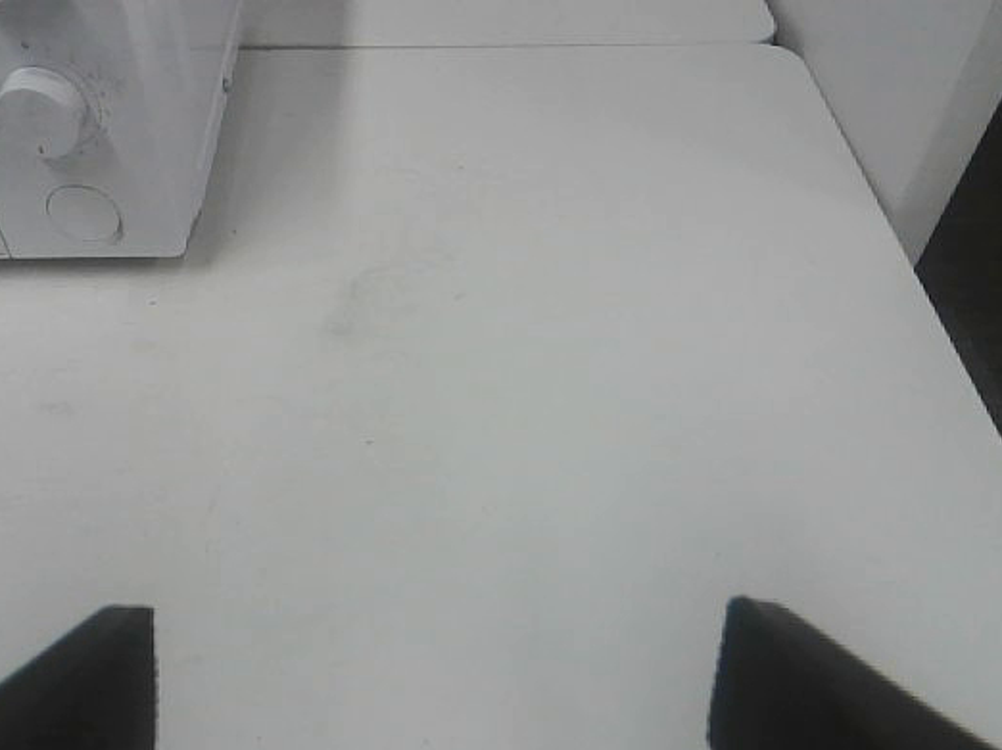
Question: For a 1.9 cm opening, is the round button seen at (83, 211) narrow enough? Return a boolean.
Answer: false

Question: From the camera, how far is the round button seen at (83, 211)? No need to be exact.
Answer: around 49 cm

